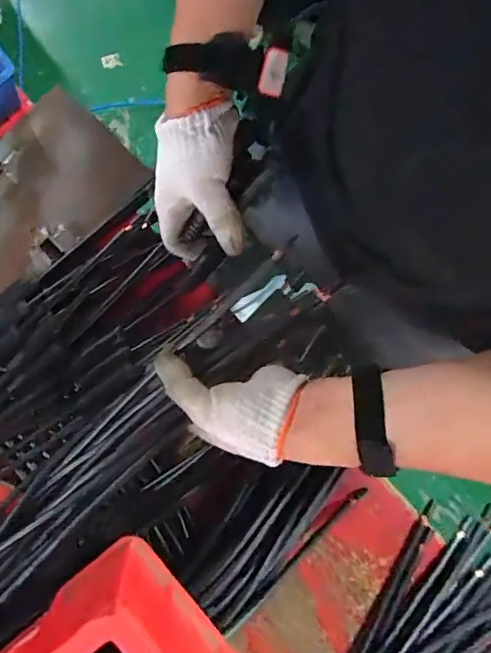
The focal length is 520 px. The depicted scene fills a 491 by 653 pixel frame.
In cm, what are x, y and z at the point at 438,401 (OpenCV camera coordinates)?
(12.3, 4.8, 40.0)

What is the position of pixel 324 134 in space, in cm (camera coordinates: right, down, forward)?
(6.2, -17.2, 47.1)

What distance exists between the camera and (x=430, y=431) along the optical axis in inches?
15.67

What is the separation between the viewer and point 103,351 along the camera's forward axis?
1.850ft

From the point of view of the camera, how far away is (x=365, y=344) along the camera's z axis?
662mm

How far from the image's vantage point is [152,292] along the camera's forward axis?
23.51 inches

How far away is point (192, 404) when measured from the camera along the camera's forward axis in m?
0.45

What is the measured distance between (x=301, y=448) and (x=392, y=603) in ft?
0.94

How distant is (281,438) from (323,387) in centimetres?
5.4

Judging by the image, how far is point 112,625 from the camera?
347 mm

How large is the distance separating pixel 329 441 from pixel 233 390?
83mm

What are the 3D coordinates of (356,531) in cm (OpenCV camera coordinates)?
(10.9, 22.2, 63.7)

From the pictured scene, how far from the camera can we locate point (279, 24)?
16.68 inches

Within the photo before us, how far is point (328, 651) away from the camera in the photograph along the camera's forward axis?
0.62 meters

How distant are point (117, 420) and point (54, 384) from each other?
0.10 metres

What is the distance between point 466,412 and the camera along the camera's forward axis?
392 mm
